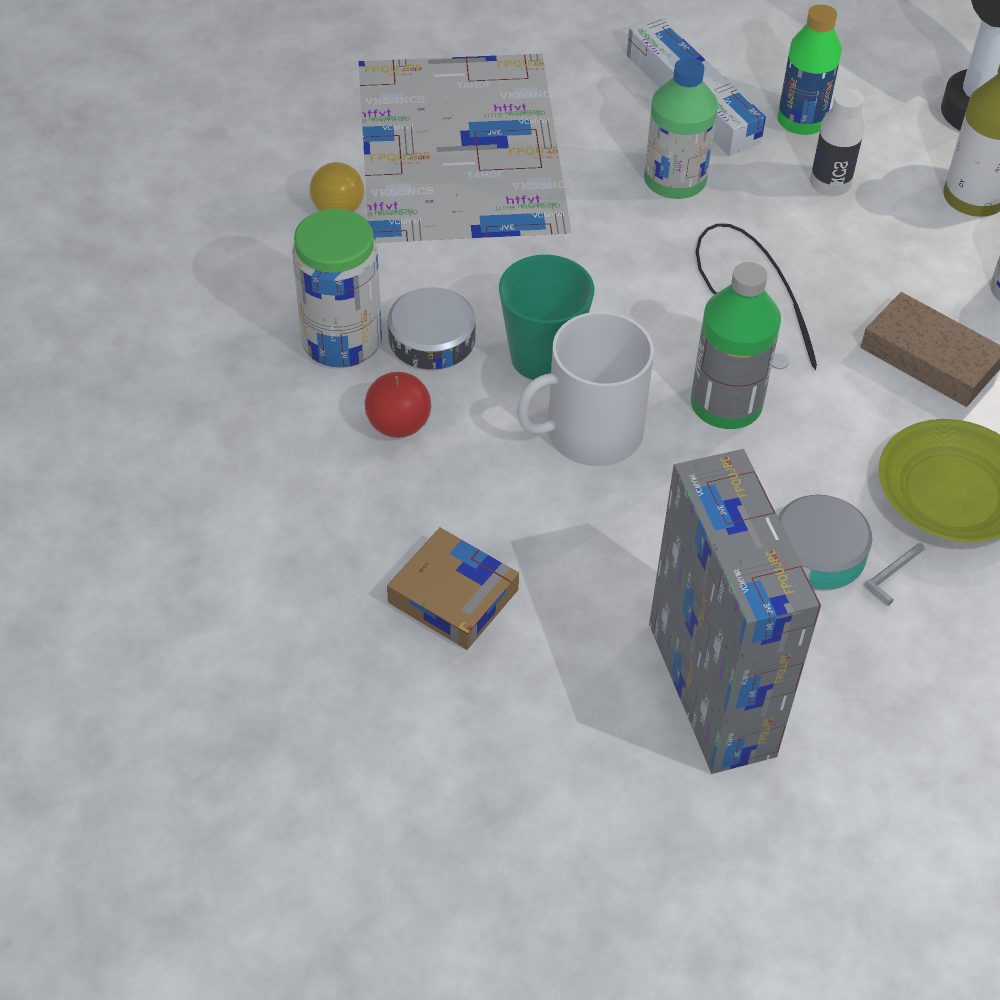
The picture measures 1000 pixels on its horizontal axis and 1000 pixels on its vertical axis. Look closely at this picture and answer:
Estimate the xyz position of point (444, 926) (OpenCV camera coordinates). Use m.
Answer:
(-0.042, 0.326, 1.315)

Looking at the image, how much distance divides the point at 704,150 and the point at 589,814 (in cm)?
74.9

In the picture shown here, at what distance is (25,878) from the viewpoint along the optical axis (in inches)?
52.50

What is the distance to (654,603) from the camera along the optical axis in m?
1.455

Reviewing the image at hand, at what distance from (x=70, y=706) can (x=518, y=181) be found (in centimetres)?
75.3

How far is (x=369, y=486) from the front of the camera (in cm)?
157.7

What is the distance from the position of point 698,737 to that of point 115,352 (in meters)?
0.686

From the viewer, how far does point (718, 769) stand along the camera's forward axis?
4.580 ft

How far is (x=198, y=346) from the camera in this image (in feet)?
5.512

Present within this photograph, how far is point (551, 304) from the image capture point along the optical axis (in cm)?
166.7

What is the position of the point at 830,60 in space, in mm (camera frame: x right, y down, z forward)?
(348, -463, 1814)

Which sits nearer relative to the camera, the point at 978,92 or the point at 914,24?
the point at 978,92

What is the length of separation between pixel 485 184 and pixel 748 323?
42.4 centimetres

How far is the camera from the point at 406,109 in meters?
1.904

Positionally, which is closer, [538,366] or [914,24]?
[538,366]

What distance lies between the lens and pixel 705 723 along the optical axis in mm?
1384

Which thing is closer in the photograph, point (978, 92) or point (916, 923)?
point (916, 923)
